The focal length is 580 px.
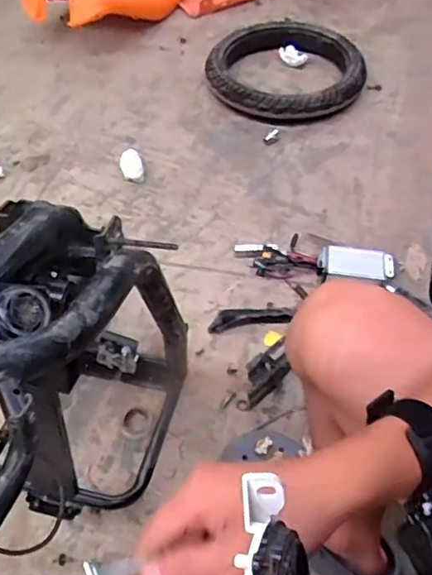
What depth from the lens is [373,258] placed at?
104.8 centimetres

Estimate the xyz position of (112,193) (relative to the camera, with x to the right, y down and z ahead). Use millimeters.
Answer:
(-217, -196, 1208)

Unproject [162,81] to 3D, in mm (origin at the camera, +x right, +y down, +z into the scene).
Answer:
(-133, -506, 1440)

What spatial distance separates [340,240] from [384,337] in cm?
73.7

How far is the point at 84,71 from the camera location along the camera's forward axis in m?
1.441

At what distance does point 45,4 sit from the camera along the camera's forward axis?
1.491 m

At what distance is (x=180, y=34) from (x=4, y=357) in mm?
1430

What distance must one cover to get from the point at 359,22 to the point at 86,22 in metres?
0.787

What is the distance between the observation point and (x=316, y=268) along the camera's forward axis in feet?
3.461

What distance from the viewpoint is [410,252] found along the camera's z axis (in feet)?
3.650

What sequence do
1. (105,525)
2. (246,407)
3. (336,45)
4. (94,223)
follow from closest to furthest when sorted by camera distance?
(105,525) → (246,407) → (94,223) → (336,45)

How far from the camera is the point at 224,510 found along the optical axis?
0.325 meters

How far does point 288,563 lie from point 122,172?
108.0 cm

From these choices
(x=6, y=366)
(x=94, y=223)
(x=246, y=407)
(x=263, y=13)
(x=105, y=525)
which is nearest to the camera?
(x=6, y=366)

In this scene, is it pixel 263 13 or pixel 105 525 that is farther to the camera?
pixel 263 13

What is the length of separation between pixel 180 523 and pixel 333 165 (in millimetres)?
1038

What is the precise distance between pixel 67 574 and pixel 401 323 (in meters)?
0.568

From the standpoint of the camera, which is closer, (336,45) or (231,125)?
(231,125)

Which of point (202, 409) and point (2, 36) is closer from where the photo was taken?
point (202, 409)

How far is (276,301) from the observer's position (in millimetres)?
1018

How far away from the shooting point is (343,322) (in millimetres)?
433

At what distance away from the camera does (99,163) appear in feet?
4.130

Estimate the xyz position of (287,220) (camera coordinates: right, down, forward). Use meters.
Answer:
(0.140, -0.132, 1.166)
